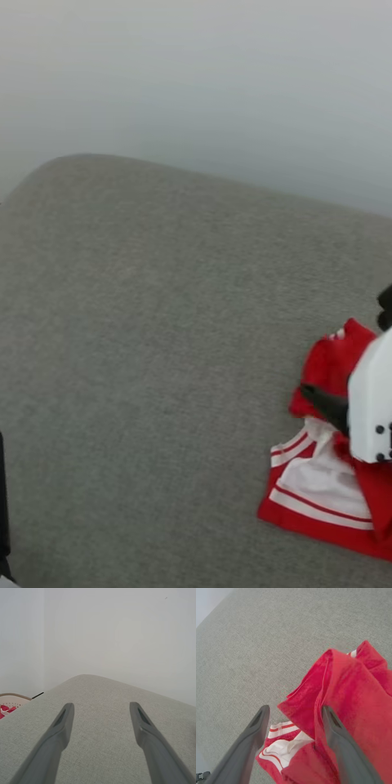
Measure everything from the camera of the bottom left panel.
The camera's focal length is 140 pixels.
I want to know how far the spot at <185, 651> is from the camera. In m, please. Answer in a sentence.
The depth is 0.553 metres.

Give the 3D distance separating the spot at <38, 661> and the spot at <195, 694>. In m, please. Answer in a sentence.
It's about 0.851 metres.

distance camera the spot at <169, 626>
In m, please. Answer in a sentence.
It's about 0.536 metres away.

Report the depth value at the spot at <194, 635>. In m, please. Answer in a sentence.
It's about 0.518 metres away.

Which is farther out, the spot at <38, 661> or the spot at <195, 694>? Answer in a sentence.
The spot at <38, 661> is deeper.

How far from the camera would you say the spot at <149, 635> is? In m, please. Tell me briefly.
Estimated at 0.578 metres.

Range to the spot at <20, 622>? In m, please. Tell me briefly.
0.642 metres from the camera.

